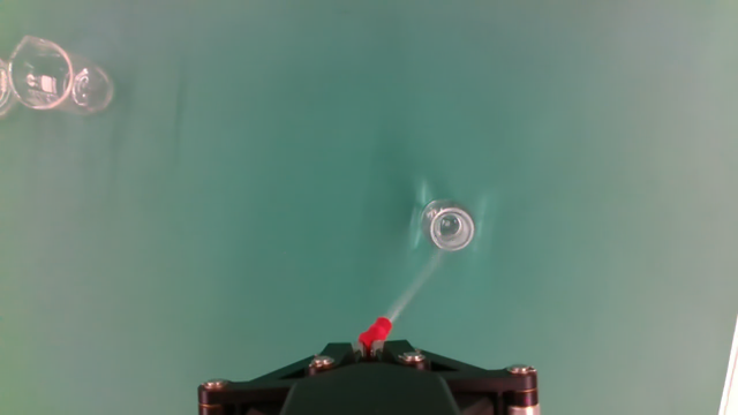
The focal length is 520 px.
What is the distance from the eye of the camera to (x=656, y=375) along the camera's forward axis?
0.512 metres

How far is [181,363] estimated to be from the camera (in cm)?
53.7

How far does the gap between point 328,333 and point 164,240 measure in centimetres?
19.1

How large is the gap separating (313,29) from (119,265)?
1.008 ft

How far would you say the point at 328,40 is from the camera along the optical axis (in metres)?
0.504

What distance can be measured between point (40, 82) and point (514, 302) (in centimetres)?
51.4

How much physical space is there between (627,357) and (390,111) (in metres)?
0.335

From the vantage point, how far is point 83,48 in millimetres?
518

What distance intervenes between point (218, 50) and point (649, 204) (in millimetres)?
442

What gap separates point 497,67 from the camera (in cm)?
49.7

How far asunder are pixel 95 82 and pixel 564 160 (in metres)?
0.467

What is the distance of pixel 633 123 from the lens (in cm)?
49.4

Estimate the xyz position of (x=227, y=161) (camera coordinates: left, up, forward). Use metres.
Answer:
(0.145, 0.053, 0.519)

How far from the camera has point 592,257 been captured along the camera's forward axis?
19.93 inches

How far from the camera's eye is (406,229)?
0.514 metres

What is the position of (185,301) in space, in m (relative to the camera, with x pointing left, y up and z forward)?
(0.192, -0.088, 0.532)

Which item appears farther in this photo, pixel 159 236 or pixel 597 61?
pixel 159 236

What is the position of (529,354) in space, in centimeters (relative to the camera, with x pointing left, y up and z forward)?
(-15.5, -13.8, 51.7)

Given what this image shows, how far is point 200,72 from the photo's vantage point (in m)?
0.513
